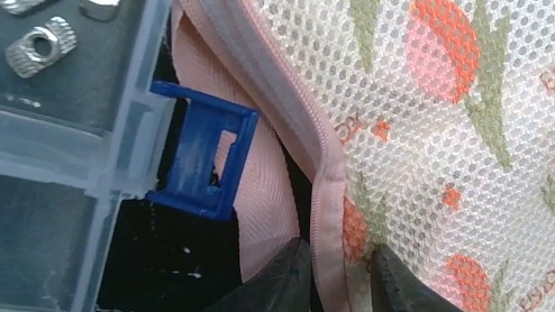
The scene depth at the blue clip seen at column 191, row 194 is 10.9 cm.
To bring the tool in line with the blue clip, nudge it left.
